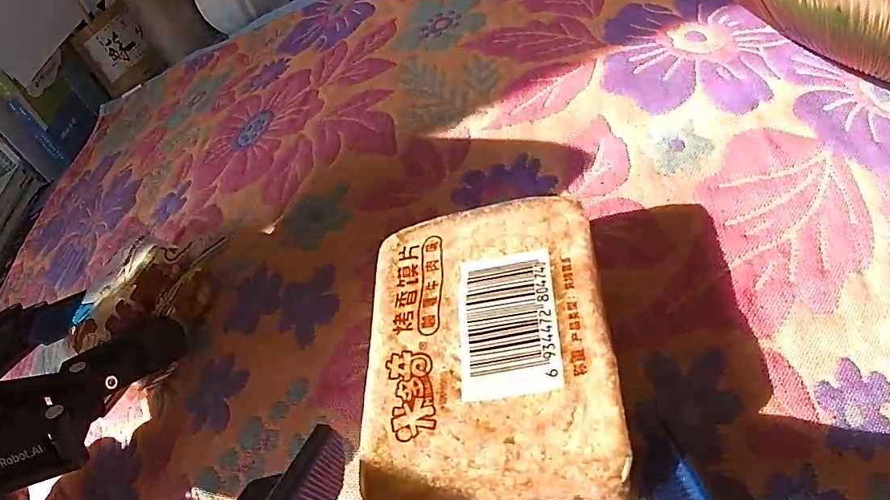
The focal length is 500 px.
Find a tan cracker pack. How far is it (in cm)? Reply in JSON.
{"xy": [498, 361], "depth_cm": 10.3}
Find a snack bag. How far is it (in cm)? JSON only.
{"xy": [145, 279], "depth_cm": 16.5}
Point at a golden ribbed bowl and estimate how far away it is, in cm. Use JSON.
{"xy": [851, 9], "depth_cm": 12.1}
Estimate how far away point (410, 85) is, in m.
0.238
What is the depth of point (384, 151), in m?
0.212
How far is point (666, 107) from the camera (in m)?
0.183
